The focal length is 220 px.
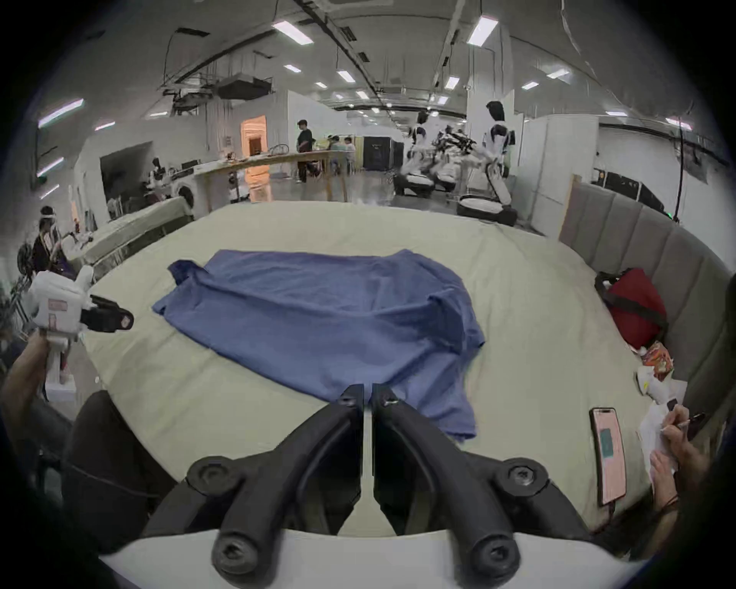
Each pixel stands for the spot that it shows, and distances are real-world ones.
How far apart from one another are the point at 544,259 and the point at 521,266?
0.599 feet

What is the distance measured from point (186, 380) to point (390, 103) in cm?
839.7

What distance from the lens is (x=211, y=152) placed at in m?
4.957

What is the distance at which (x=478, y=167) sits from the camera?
2932mm

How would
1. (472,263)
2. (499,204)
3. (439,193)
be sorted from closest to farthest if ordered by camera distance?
(472,263) → (499,204) → (439,193)

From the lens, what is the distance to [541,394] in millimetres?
226

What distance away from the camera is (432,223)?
804mm

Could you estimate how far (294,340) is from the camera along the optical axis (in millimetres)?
301

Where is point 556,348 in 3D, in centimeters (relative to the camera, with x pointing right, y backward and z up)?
(34.2, -29.1, -9.7)

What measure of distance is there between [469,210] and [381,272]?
2.142 meters

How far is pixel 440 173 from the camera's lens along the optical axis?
4.081 meters

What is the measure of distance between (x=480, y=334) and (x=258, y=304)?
37.7 centimetres

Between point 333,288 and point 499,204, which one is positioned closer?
point 333,288

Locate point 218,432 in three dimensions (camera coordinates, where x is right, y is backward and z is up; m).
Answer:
(-0.173, -0.179, -0.159)

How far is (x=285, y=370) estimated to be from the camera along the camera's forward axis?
25.9 cm

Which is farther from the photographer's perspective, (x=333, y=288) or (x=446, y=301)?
(x=333, y=288)

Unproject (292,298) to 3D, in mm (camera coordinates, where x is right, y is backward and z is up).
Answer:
(-133, -370, -6)

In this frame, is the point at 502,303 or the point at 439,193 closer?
the point at 502,303

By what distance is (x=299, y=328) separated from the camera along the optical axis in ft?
1.040

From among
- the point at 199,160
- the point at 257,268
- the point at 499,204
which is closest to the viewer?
the point at 257,268

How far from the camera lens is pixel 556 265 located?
56.4 centimetres

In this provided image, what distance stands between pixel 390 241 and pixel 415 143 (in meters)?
3.346

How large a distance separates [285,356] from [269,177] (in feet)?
25.205
